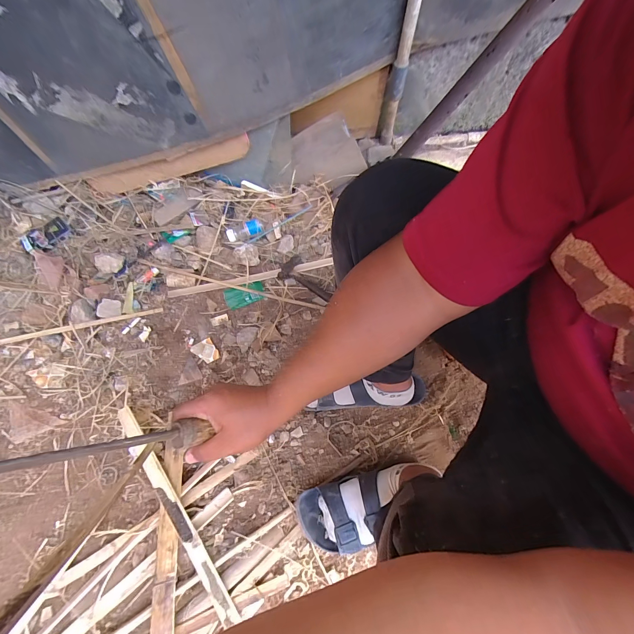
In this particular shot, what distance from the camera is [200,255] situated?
0.794 m

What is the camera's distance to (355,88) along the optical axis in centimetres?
76.7

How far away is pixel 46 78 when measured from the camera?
60.7 centimetres

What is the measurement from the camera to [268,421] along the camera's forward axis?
351mm

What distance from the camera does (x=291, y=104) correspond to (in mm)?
718

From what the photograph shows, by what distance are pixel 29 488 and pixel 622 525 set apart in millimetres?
944

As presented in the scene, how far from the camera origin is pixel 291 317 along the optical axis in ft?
2.439

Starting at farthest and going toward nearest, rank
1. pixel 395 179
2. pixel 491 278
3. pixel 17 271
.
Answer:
pixel 17 271 → pixel 395 179 → pixel 491 278

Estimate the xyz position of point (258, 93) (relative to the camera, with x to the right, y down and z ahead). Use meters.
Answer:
(-0.130, -0.502, 0.682)

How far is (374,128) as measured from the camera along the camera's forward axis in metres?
0.925

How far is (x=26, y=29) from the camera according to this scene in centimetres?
53.8

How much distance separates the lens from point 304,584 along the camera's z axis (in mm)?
548

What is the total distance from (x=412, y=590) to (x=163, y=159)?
91.7cm

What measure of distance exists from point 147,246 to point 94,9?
0.448 m

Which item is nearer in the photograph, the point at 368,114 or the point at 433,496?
the point at 433,496

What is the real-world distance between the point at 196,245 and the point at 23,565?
0.732 meters

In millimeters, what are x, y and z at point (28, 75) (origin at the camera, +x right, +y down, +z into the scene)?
(-579, -485, 609)

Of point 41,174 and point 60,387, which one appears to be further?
point 41,174

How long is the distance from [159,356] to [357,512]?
539mm

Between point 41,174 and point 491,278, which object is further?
point 41,174

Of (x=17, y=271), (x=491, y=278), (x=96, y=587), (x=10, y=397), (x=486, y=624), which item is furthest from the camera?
(x=17, y=271)

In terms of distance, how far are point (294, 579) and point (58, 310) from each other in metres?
0.793

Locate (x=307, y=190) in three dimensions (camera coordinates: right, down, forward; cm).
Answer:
(-2.7, -35.7, 85.4)
